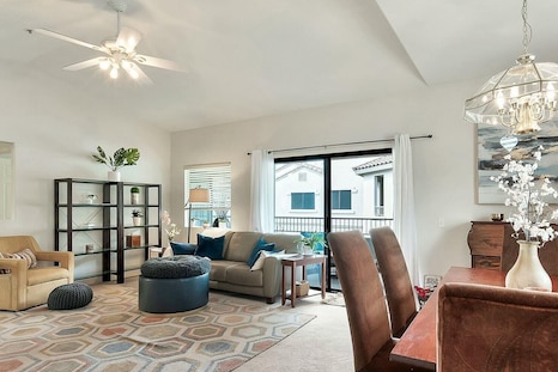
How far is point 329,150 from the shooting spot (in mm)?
5187

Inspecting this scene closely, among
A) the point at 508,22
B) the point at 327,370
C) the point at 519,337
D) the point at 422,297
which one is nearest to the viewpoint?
the point at 519,337

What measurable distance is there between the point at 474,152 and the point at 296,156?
254cm

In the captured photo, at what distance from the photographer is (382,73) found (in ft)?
14.0

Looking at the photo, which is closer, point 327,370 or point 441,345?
point 441,345

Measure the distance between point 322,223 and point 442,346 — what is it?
470cm

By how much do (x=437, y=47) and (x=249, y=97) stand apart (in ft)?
8.97

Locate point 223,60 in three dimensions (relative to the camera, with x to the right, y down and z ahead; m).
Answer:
(-0.68, -1.55, 4.52)

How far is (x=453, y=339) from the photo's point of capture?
715 mm

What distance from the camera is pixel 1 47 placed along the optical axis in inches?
179

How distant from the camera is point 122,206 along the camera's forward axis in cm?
575

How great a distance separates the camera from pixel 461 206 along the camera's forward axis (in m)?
4.07

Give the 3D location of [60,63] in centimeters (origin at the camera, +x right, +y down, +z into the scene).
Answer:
(-293, -163, 504)

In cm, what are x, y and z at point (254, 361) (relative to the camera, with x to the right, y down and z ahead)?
(-19, 140, 270)

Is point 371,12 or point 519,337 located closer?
point 519,337

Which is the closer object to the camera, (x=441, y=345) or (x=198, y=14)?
(x=441, y=345)

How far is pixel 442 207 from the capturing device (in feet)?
13.8

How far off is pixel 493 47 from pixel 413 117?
1260mm

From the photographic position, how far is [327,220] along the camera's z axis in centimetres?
531

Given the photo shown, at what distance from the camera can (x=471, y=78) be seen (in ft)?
13.4

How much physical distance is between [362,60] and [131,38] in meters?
2.42

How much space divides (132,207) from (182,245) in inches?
58.5

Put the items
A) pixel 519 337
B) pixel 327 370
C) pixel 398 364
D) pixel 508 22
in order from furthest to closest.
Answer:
pixel 508 22 > pixel 327 370 > pixel 398 364 > pixel 519 337
